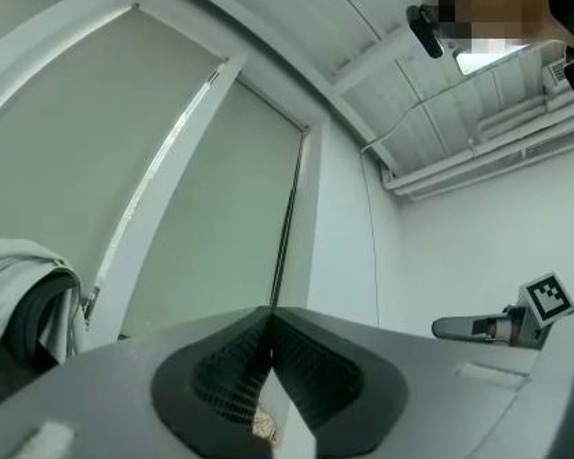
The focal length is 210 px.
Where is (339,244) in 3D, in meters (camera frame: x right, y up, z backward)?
(0.320, -0.090, -1.274)

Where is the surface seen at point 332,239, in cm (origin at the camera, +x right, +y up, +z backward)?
(26.8, -6.2, -122.9)

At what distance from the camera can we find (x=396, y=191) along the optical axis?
213.6cm

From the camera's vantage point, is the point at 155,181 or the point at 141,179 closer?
the point at 155,181

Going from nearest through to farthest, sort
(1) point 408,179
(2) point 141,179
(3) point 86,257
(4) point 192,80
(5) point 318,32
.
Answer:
(3) point 86,257 < (2) point 141,179 < (4) point 192,80 < (5) point 318,32 < (1) point 408,179

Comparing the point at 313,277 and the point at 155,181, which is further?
the point at 313,277

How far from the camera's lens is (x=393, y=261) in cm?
181.9

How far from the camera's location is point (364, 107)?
1654 millimetres

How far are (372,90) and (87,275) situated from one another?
7.064 feet

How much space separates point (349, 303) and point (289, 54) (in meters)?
1.67

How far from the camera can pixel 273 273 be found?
3.932ft

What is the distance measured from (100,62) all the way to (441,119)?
8.311 ft

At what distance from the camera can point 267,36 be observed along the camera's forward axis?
1.04 metres

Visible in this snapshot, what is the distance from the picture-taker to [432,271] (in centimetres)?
182.8

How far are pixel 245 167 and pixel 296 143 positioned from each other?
0.58 meters

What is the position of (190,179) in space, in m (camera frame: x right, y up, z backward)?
(-0.468, 0.242, -0.927)

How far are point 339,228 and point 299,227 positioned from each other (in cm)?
26.0

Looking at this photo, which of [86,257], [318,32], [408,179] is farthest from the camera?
[408,179]

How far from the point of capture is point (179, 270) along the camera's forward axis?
33.02 inches

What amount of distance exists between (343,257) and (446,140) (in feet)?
5.64

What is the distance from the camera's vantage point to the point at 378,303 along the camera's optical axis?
149.2cm

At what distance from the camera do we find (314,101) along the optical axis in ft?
4.82

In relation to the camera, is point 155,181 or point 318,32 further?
point 318,32
